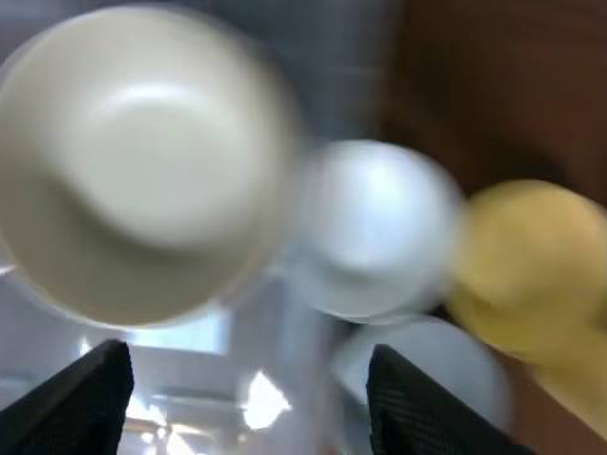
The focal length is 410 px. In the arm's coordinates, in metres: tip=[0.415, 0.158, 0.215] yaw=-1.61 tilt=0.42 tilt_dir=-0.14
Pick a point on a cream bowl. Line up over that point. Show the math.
Cream bowl: pixel (128, 159)
Where the gripper would land: (234, 288)
Offset right in the picture ≈ -0.073 m
Offset up in the picture ≈ 0.078 m
Picture right, in the arm's axes = (cos(yaw), sin(yaw)) = (cos(-1.61), sin(-1.61)) = (-0.039, -0.999)
Picture up, in the arm's axes = (-sin(yaw), cos(yaw)) = (0.999, -0.039)
Move = offset right × picture right + offset up × picture up = -0.073 × (-0.039, -0.999) + 0.078 × (0.999, -0.039) = (0.081, 0.070) m
Goal = tip + move = (0.415, 0.158) + (0.081, 0.070) = (0.496, 0.228) m
Distance to move = √(0.081² + 0.070²) = 0.107 m
Lined up before the move (within 0.02 m)? 0.107 ≥ 0.02, so no
